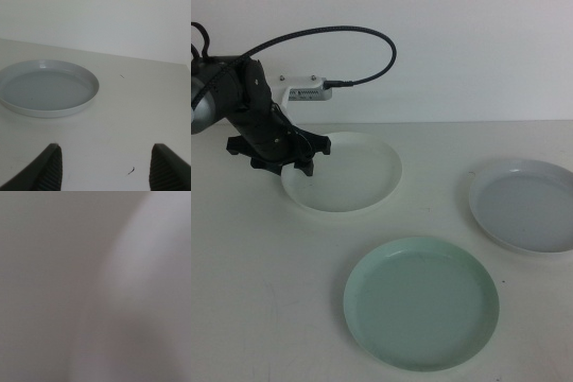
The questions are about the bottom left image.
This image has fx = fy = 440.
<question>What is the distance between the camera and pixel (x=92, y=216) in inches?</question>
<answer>5.5</answer>
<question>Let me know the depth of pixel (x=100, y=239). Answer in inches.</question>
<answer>5.5</answer>
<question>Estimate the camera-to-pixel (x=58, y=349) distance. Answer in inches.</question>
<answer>5.3</answer>
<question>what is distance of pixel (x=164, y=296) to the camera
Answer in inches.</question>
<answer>5.5</answer>
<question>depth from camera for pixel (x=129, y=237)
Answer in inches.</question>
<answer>5.6</answer>
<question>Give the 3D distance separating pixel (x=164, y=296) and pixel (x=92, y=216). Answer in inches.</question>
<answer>1.4</answer>
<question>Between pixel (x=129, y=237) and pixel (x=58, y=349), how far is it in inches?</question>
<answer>1.7</answer>
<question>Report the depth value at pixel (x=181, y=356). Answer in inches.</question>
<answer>5.5</answer>
